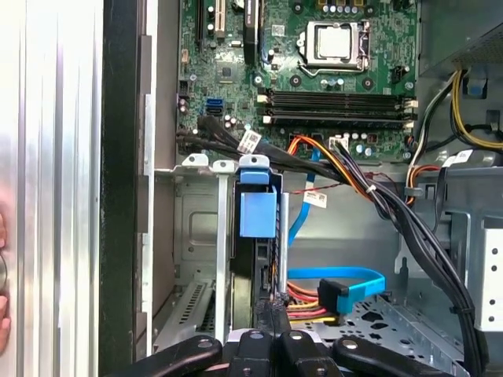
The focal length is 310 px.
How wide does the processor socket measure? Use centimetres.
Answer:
around 5.0 centimeters
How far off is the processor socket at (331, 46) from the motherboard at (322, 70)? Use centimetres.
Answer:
around 2.5 centimeters
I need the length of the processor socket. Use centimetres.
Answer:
around 7.3 centimeters
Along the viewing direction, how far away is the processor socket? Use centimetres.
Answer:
around 31.4 centimeters
